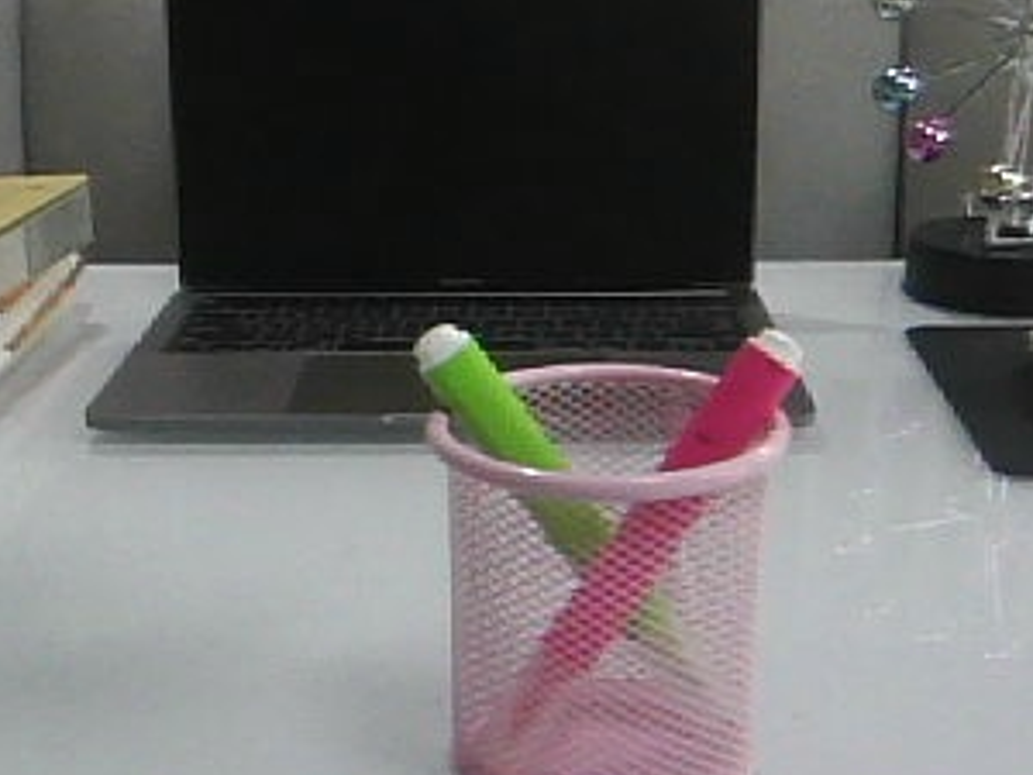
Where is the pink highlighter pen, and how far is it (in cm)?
(717, 425), 41.4 cm
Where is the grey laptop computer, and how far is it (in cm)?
(521, 118), 86.6 cm
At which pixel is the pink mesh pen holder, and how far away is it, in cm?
(611, 635), 40.1 cm
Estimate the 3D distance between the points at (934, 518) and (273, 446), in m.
0.266
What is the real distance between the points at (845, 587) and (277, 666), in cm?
19.2
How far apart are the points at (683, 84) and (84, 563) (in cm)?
43.4
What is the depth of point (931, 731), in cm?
47.9
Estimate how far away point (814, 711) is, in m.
0.492
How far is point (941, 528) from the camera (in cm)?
61.5
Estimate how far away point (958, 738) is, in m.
0.476
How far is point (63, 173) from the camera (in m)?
1.244
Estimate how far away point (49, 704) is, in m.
0.499
